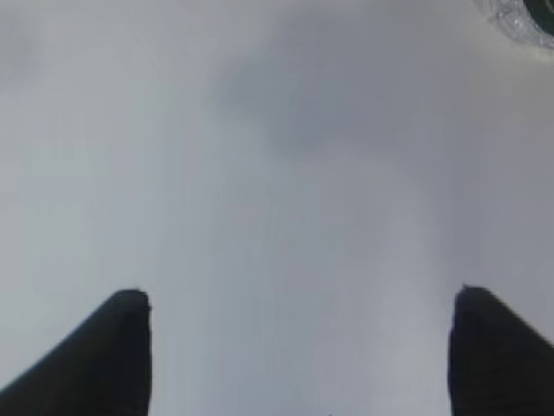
the point at column 310, row 281 distance from viewpoint	31.3 cm.
the point at column 412, row 373 ↔ the point at column 366, row 21 distance	16.5 cm.
farther from lens, the point at column 482, row 275 or the point at column 115, row 397	The point at column 482, row 275.
measured depth of the point at column 253, row 193	30.4 cm.
depth of the point at column 412, row 373	32.7 cm.
Distance (the point at column 310, row 281, the point at column 480, row 352)	20.9 cm.
